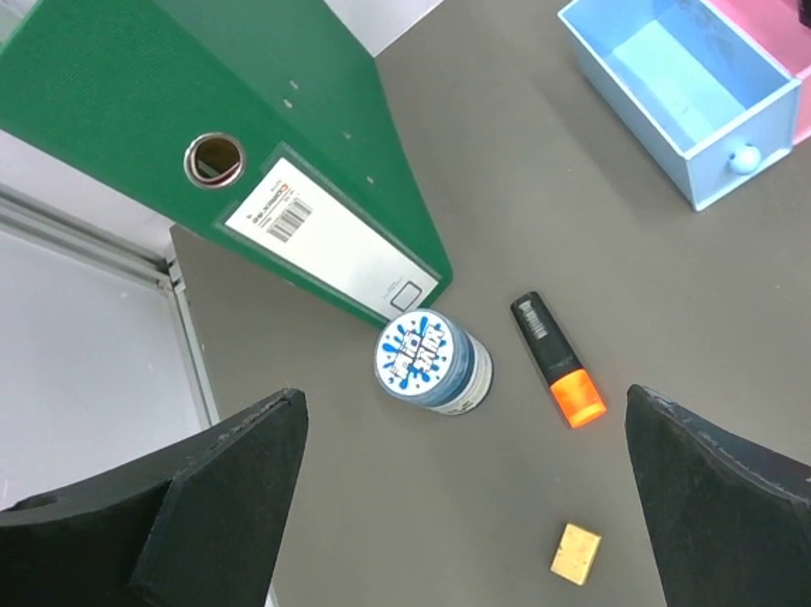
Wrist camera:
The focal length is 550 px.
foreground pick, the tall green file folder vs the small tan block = the tall green file folder
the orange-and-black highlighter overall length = 10.6 centimeters
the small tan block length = 3.2 centimeters
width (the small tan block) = 2.2 centimeters
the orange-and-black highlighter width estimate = 2.7 centimeters
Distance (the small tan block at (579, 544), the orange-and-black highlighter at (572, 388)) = 10.1 centimeters
